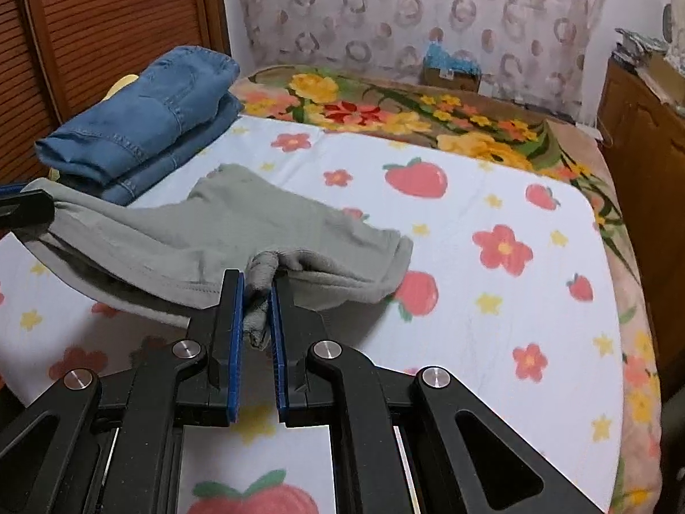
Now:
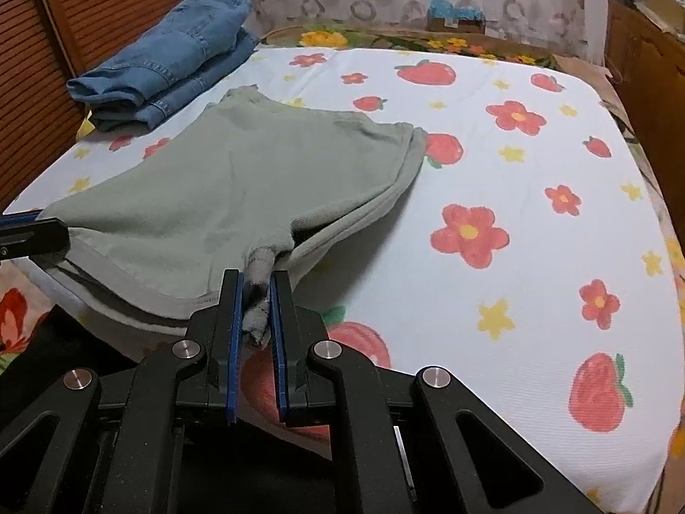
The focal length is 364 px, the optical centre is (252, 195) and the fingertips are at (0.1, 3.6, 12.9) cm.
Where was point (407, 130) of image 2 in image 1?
[394, 237]
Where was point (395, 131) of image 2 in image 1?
[382, 238]
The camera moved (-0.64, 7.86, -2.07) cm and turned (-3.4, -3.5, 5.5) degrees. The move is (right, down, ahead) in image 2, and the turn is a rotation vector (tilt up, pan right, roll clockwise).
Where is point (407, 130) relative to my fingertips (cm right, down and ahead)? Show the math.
In image 1: (394, 237)
Lens distortion: too large to triangulate
Depth by eye ≈ 29.2 cm
Right of the camera ≈ 13.4 cm
Down from the camera ≈ -5.7 cm
Offset = (right, down, depth) − fingertips = (13.4, -5.7, 29.2) − (0.1, 3.6, 12.9) = (13.3, -9.3, 16.3) cm
Between the fingers? no
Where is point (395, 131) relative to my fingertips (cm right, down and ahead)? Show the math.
In image 1: (382, 238)
Lens distortion: too large to triangulate
Depth by eye ≈ 29.6 cm
Right of the camera ≈ 12.4 cm
Down from the camera ≈ -5.6 cm
Offset = (right, down, depth) − fingertips = (12.4, -5.6, 29.6) − (0.1, 3.6, 12.9) = (12.3, -9.2, 16.7) cm
Between the fingers? no
